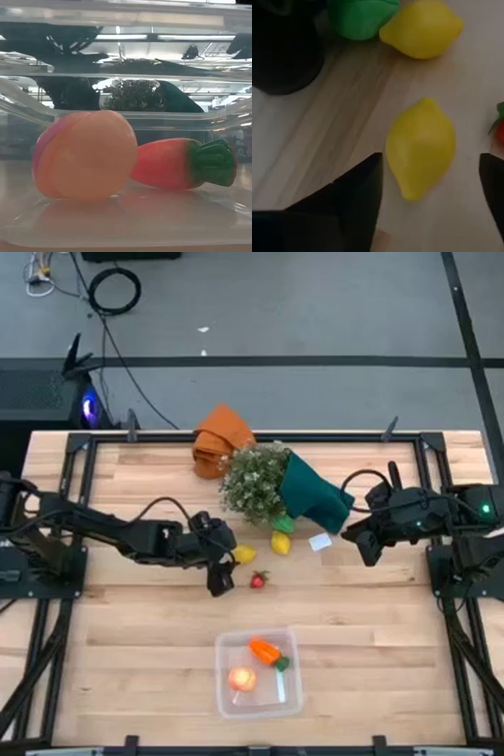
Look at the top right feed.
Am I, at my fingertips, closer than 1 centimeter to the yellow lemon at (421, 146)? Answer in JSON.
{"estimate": false}
